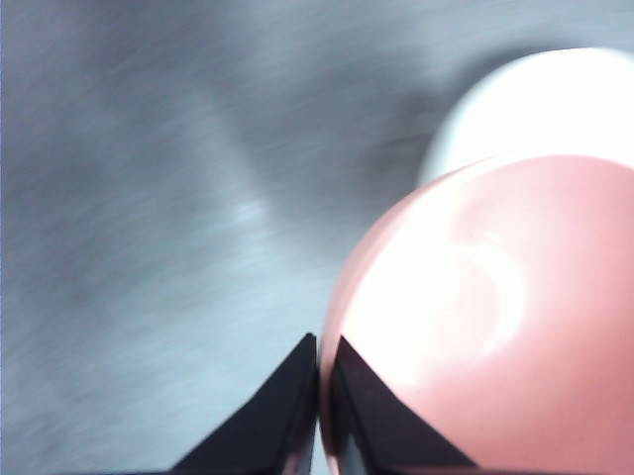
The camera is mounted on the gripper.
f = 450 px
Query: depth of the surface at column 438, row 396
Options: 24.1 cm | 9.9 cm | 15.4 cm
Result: 15.4 cm
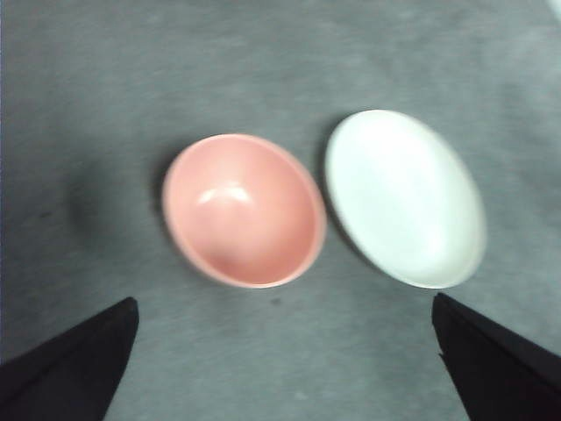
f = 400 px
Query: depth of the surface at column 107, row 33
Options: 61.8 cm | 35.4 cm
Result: 35.4 cm
